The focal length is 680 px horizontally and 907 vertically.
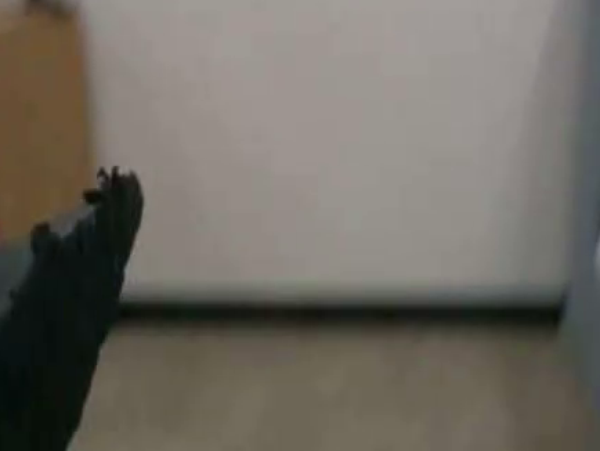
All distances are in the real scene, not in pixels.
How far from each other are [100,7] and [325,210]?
458mm

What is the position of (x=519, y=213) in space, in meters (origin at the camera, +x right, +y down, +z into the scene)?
(0.393, -0.016, 1.174)

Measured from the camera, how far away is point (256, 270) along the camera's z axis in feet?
4.019

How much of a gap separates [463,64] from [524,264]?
29.8 cm

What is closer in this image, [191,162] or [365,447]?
[365,447]

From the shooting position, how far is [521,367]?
3.661 ft

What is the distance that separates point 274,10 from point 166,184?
11.68 inches

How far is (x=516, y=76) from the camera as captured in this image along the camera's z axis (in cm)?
112.4

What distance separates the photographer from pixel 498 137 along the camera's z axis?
1.148 meters

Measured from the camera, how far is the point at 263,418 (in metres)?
1.032

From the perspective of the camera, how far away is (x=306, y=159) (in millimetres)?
1179

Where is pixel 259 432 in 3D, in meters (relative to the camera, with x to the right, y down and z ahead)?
(-0.057, 0.227, 1.002)

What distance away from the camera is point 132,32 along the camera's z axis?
3.793 feet

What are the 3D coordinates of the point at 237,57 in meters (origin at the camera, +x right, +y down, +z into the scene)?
(-0.104, -0.214, 1.152)

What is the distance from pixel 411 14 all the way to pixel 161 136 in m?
0.457

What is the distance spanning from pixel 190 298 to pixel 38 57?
42.3cm

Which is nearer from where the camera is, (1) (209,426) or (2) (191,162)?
(1) (209,426)

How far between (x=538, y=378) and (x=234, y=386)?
1.632ft

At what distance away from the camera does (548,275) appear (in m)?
1.194

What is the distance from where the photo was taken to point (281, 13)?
3.714 feet
